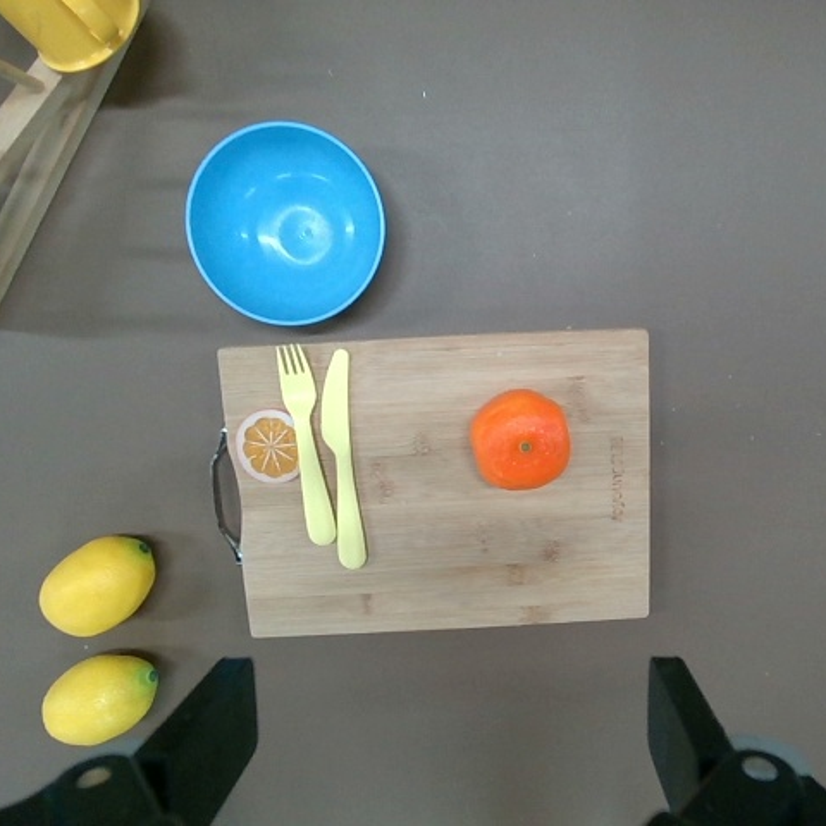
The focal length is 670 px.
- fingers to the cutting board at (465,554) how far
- 377 mm.
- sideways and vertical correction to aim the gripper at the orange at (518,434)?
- 26 mm right, 26 mm up.
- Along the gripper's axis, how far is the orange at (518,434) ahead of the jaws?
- 302 mm.
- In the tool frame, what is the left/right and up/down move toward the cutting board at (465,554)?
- 15 mm left, 79 mm down.
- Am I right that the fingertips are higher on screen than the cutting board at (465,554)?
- No.
